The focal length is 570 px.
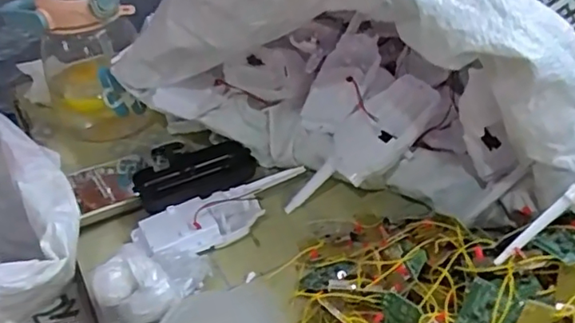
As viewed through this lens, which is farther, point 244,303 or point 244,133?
point 244,133

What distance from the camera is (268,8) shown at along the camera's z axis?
42.9cm

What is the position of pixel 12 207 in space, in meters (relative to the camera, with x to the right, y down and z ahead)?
(-0.303, 0.051, 0.627)

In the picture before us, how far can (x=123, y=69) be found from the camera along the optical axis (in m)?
0.556

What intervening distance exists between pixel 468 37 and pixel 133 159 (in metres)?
0.433

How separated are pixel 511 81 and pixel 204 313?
0.250 meters

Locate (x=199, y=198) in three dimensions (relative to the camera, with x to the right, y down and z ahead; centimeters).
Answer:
(-8.0, 3.4, 51.8)

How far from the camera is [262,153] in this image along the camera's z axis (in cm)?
57.9

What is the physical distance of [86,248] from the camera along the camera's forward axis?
53.2cm

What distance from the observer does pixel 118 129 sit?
659mm

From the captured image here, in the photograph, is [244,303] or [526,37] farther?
[244,303]

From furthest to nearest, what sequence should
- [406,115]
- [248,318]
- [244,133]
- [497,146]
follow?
[244,133] > [406,115] > [497,146] > [248,318]

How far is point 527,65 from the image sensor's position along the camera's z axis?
320 millimetres

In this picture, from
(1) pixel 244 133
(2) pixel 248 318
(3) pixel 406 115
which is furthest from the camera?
(1) pixel 244 133

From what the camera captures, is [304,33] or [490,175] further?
[304,33]

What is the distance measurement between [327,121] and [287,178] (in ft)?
0.222

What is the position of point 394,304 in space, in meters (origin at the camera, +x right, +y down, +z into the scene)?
(0.073, 0.097, 0.388)

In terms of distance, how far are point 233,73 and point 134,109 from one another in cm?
13.3

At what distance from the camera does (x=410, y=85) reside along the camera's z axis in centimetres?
52.0

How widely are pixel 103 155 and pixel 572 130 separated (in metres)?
0.463

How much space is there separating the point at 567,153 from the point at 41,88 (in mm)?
582

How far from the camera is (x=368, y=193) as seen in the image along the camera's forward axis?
0.536m

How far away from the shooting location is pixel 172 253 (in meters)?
0.462
